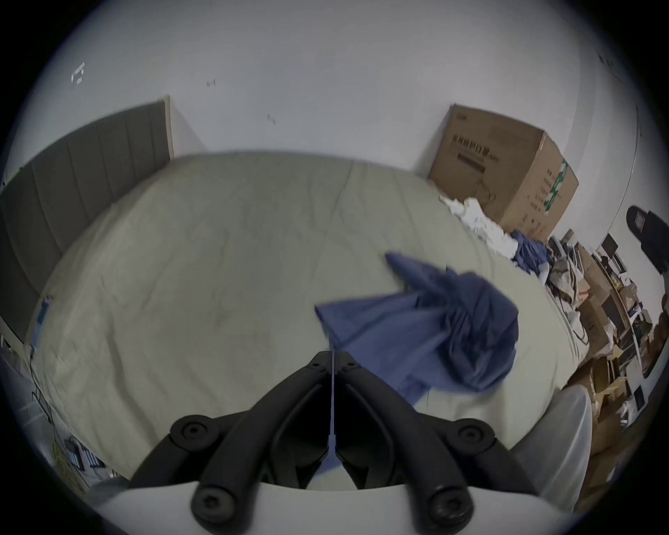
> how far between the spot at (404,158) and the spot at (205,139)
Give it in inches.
Approximately 43.7 inches
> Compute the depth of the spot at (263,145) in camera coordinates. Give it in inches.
Approximately 33.7 inches
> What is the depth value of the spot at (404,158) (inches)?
Approximately 38.3 inches
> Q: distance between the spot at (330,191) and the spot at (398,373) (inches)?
Approximately 20.0 inches
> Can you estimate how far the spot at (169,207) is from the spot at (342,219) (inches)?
Approximately 18.3 inches
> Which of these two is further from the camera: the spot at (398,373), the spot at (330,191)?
The spot at (330,191)
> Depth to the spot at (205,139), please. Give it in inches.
Approximately 29.8 inches
